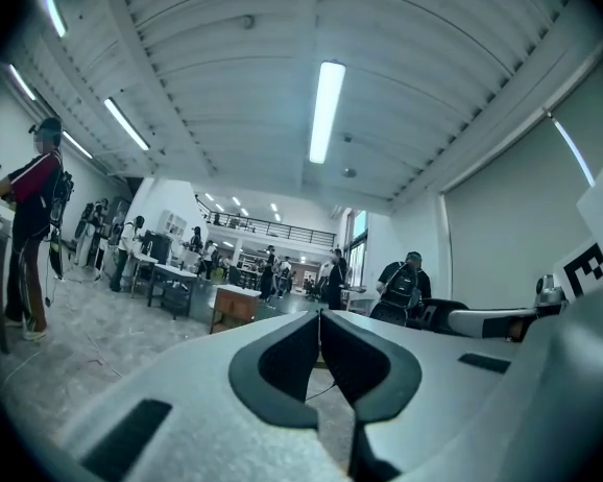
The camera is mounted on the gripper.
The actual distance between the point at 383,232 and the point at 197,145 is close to 3.68 m.
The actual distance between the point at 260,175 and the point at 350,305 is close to 2.80 m.
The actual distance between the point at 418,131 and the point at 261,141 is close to 2.00 m.
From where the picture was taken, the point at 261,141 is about 1.90 m away.
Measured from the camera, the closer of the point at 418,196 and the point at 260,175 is the point at 418,196.
